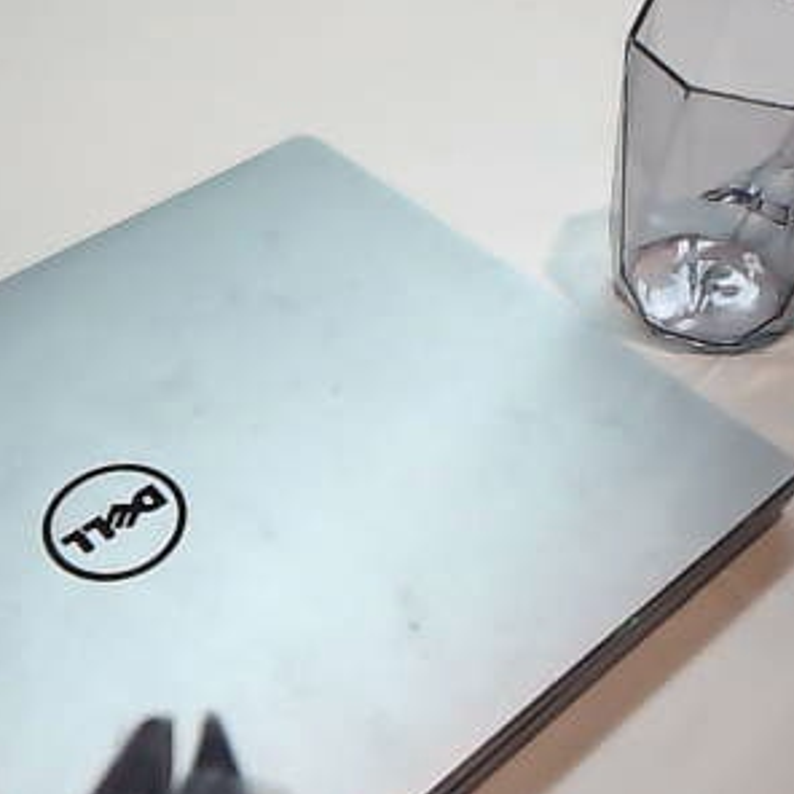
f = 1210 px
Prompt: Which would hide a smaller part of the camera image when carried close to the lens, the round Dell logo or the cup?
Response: the round Dell logo

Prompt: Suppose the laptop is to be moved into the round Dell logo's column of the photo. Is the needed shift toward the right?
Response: no

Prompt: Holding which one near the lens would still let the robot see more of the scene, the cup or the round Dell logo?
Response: the round Dell logo

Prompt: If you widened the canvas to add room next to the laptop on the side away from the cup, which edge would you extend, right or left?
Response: left

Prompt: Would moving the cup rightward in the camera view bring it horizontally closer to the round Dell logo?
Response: no

